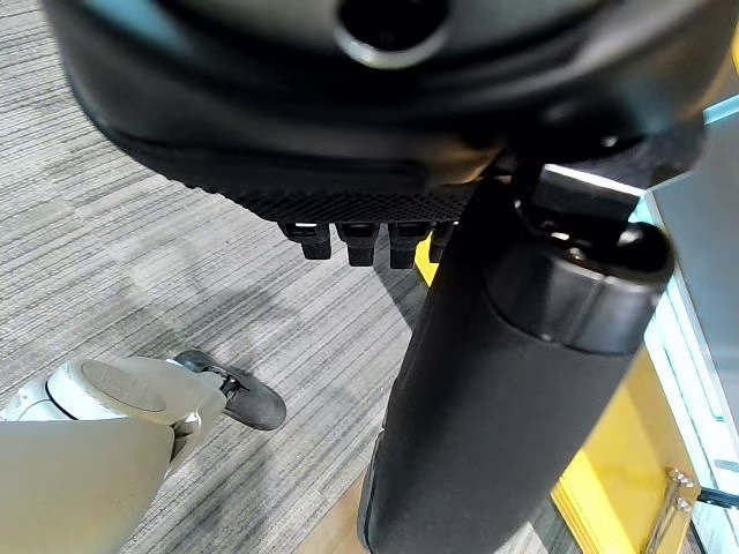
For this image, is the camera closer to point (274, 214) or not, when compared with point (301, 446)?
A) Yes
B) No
A
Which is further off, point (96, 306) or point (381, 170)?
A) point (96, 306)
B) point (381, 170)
A
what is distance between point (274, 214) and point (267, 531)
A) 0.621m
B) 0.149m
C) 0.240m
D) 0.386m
A
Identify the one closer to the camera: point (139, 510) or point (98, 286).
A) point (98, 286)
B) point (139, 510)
B
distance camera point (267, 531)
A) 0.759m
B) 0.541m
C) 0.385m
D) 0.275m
B
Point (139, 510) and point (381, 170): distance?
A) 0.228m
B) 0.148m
A
